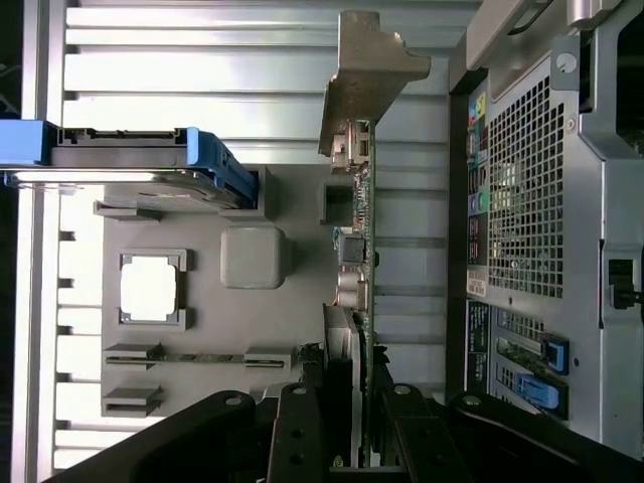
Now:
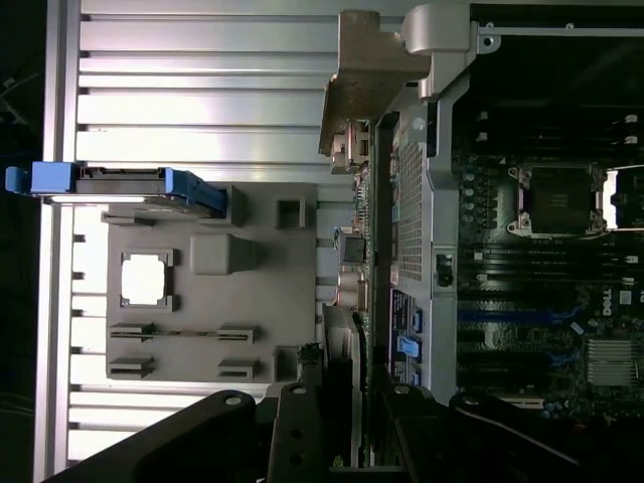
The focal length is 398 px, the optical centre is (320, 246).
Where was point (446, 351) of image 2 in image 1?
[626, 410]
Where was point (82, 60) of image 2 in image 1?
[69, 11]
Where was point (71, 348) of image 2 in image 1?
[57, 375]
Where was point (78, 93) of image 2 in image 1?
[65, 51]
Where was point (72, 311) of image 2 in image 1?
[59, 327]
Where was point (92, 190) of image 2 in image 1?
[75, 162]
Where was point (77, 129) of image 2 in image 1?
[65, 97]
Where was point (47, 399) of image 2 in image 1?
[27, 440]
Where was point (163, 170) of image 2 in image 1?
[183, 132]
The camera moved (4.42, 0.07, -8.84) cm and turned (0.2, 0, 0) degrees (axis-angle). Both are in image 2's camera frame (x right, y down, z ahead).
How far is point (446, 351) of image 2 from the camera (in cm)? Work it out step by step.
In image 1: (626, 410)
Lens distortion: small
With the camera's turn undone = (626, 410) rotated by (-0.2, 0, 0) degrees = (626, 412)
Shift in x = 626 − 446 = 180 px
Pixels from centre = 626 − 320 = 306 px
Depth = (focal length × move right − pixels from centre × move ahead) ÷ shift = (398 × 4.42 − 306 × (-8.84)) ÷ 180 = (1759.16 − (-2705.04)) ÷ 180 = 4464.2 ÷ 180 = 24.8 cm
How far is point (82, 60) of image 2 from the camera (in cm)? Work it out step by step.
In image 1: (69, 11)
Lens distortion: small
With the camera's turn undone = (69, 11) rotated by (-0.2, 0, 0) degrees = (70, 13)
Shift in y = 13 − 60 = -47 px
Pixels from centre = 13 − 246 = -233 px
Depth = (focal length × move down − pixels from centre × move ahead) ÷ shift = (398 × 0.07 − (-233) × (-8.84)) ÷ (-47) = (27.86 − 2059.72) ÷ (-47) = -2031.86 ÷ (-47) = 43.2 cm
